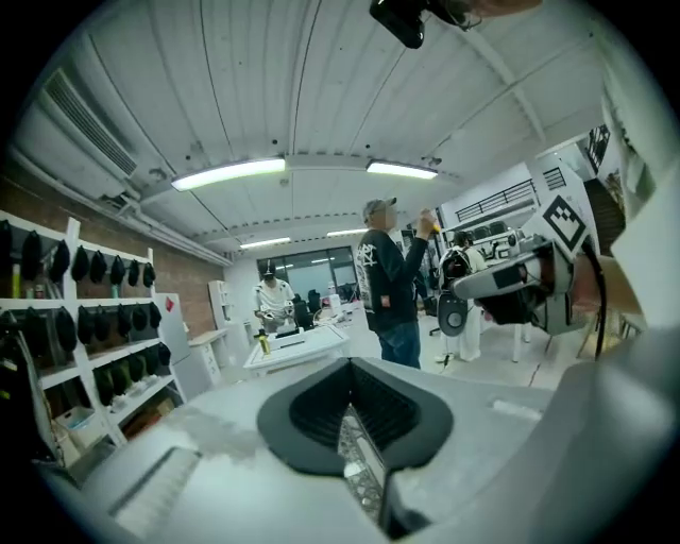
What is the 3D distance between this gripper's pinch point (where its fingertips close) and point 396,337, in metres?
0.954

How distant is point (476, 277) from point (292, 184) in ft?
9.191

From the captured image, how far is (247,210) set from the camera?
8.672ft

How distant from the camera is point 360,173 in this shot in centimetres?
235.7

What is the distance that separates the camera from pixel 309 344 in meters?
1.239

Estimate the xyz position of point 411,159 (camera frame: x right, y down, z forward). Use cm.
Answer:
(103.8, -190.6, 212.0)

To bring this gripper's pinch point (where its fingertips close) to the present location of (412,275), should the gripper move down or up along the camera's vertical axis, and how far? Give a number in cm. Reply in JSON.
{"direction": "up", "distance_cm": 7.1}

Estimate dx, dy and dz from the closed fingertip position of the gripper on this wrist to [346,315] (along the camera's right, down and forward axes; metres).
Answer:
(0.001, 1.207, 5.399)

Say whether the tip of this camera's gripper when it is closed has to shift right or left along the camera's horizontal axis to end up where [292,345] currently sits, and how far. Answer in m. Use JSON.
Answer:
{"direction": "left", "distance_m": 0.461}

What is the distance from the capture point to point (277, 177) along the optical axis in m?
2.025

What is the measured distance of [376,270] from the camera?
3.151 feet

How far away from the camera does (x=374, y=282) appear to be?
0.981 m

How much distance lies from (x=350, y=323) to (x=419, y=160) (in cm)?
413.9

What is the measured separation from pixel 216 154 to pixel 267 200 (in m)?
1.282

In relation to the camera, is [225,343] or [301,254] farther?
[301,254]

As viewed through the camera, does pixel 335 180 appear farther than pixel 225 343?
No

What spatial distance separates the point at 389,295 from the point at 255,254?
4881 millimetres

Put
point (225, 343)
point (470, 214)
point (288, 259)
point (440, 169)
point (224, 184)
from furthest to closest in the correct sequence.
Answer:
point (470, 214) > point (288, 259) > point (225, 343) > point (440, 169) > point (224, 184)

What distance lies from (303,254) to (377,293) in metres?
4.309

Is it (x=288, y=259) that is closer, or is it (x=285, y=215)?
(x=285, y=215)

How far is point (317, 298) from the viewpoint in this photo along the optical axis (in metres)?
5.076

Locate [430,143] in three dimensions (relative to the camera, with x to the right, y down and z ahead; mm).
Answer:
(1208, -1944, 1747)

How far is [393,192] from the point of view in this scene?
318.6 centimetres

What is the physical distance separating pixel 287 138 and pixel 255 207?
64.28 inches

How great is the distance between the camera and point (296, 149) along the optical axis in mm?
1595

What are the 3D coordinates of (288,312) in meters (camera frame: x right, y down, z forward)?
(-0.615, 0.360, 1.624)

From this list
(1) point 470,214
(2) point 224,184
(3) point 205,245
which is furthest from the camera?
(1) point 470,214
